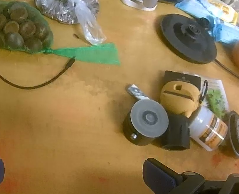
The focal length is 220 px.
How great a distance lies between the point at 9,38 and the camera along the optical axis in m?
0.30

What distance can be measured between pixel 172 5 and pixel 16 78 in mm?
422

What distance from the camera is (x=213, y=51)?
446mm

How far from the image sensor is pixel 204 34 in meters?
0.46

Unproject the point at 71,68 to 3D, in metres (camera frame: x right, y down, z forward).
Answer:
(-0.075, -0.046, 0.339)

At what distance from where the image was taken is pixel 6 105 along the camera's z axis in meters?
0.28

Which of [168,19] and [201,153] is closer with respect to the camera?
[201,153]

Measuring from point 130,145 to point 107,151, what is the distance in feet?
0.11

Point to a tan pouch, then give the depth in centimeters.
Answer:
[179, 93], 31.7 centimeters

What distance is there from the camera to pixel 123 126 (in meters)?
0.31

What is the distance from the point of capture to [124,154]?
0.29 meters

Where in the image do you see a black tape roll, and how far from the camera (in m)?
[236,130], 0.322 m

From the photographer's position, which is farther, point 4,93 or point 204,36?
point 204,36

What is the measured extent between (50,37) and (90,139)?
17.7 cm

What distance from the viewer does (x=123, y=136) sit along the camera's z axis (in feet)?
1.00

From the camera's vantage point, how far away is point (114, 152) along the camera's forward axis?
289 mm

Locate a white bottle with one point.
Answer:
[208,127]

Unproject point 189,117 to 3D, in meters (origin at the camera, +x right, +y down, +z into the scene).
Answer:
(0.103, 0.027, 0.308)

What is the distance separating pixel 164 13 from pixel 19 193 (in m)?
0.47

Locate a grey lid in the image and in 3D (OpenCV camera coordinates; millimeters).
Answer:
(146,122), at (36, 33, 283)
